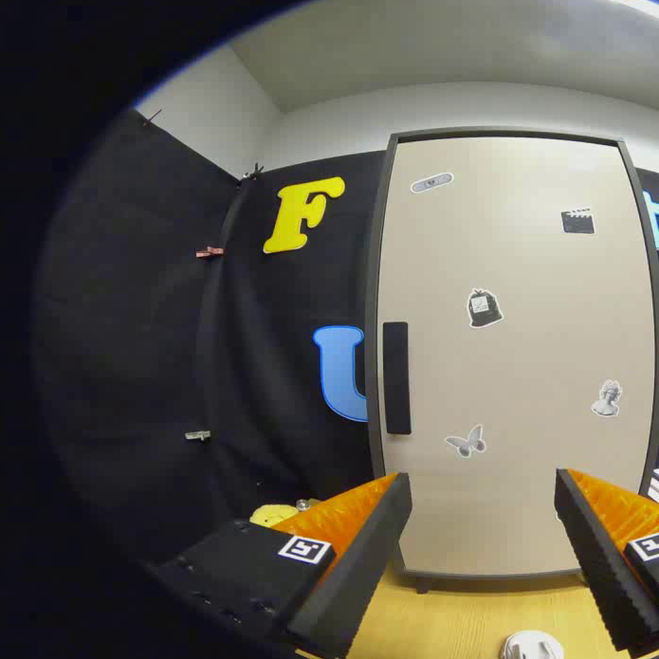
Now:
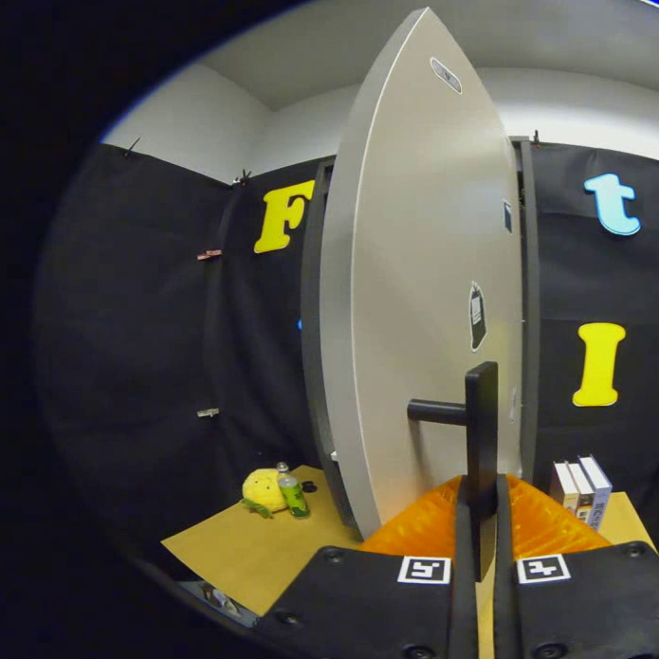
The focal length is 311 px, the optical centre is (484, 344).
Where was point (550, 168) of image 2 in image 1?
hidden
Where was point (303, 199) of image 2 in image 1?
[326, 196]
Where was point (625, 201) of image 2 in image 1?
[658, 218]
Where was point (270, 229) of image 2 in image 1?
[284, 228]
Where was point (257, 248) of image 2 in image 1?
[267, 248]
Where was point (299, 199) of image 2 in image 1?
[320, 196]
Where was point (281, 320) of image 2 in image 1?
[300, 328]
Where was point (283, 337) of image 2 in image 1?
[302, 347]
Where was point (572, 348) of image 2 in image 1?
hidden
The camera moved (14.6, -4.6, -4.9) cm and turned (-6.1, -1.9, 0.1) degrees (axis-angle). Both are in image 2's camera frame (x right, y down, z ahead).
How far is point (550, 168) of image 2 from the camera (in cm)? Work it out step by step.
Same point in image 1: hidden, so can't triangulate
Estimated depth ~ 85.3 cm
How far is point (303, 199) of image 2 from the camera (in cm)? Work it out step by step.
Same point in image 1: (326, 196)
Lens distortion: too large to triangulate
Estimated depth ~ 80.4 cm
